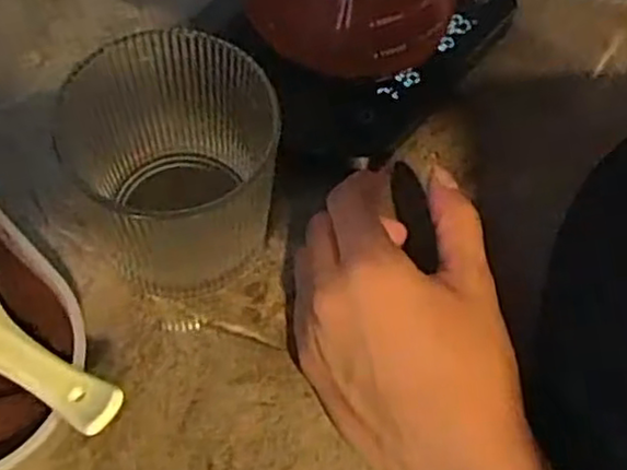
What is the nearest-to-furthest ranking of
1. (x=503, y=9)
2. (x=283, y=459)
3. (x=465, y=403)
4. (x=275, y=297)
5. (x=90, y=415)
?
(x=90, y=415) < (x=465, y=403) < (x=283, y=459) < (x=275, y=297) < (x=503, y=9)

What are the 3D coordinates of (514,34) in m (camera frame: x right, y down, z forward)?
(0.113, -0.113, 0.426)

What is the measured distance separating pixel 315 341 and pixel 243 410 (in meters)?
0.050

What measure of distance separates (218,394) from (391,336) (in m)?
0.085

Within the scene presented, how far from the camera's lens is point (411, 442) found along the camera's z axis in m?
0.290

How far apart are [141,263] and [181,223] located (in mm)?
27

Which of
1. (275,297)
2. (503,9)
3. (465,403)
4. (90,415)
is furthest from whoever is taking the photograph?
(503,9)

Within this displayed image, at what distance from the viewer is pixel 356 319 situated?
11.48 inches

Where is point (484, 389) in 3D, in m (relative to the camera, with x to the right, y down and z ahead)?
(0.065, 0.059, 0.288)

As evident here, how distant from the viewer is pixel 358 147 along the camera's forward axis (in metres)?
0.392

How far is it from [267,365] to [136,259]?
0.260ft

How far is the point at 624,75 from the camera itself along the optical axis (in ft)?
1.366

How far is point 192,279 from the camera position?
346mm

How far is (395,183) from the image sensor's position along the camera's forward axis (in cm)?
37.7

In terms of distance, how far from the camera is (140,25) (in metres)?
0.407

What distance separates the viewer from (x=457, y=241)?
318mm

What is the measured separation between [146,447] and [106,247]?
3.73 inches

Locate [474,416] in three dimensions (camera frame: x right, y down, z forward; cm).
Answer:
(6.0, 6.9, 28.4)

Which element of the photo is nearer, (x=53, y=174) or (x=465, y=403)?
(x=465, y=403)

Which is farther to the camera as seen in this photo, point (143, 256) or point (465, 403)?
point (143, 256)

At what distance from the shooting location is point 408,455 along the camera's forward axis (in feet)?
0.955

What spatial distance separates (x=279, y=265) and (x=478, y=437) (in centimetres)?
12.2
